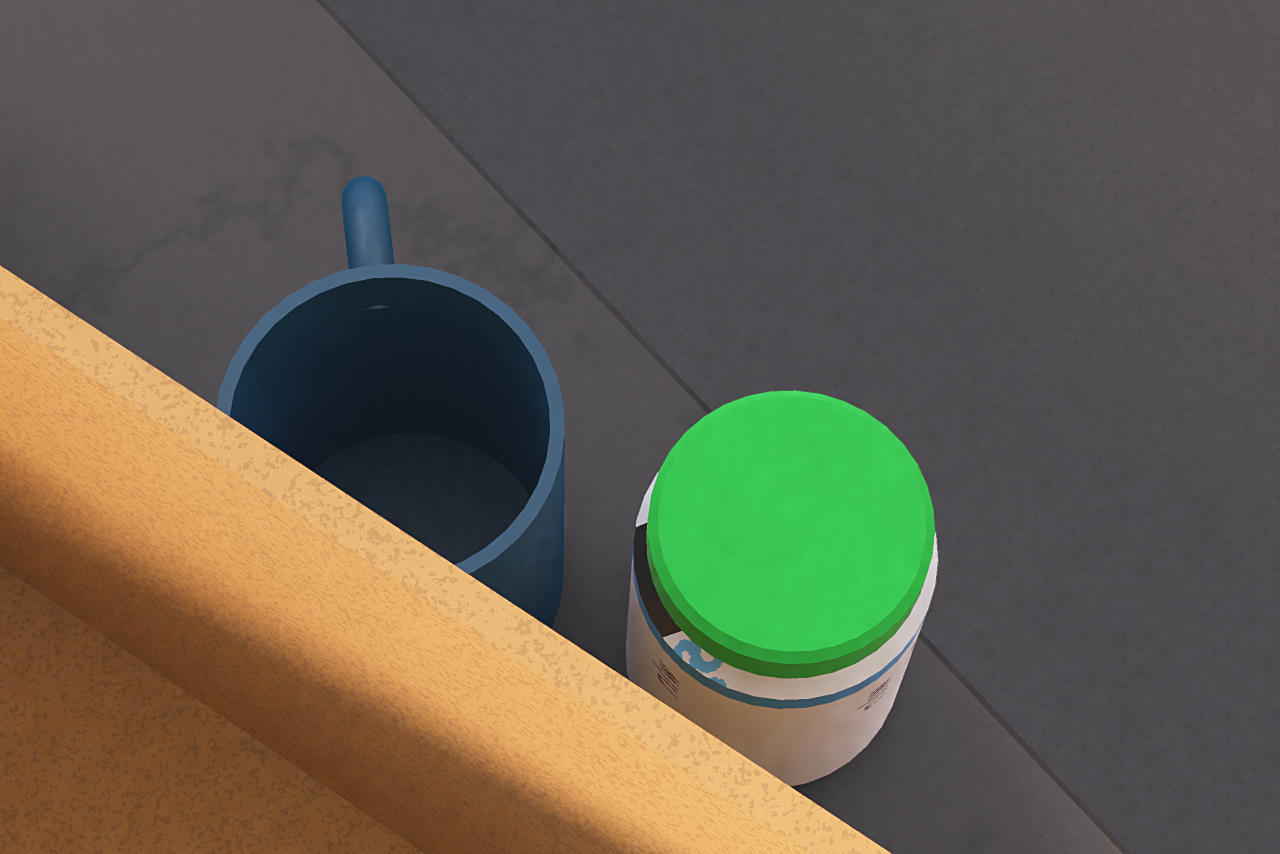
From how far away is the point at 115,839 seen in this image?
0.744 meters

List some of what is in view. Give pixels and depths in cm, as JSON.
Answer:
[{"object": "jar", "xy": [782, 579], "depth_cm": 66.4}]

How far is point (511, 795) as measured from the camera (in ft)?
2.069

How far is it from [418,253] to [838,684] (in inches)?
7.11

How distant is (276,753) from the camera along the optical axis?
75.2cm

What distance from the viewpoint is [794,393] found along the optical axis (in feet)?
2.227

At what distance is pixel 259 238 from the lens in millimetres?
798

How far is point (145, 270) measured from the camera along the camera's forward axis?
31.28 inches

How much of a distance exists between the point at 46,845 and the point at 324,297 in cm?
14.9

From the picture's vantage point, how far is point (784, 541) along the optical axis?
2.187 ft

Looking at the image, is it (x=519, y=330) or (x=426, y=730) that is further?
(x=519, y=330)

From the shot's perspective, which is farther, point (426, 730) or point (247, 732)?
point (247, 732)

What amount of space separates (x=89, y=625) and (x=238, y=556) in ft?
0.562

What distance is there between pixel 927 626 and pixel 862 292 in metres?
0.181

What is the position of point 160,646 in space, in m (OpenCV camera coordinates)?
(-0.106, 0.048, 0.727)

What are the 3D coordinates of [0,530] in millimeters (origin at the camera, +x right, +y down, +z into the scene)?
(-141, 23, 726)

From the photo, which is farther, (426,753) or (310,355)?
(310,355)

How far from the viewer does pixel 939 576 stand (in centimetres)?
165.1
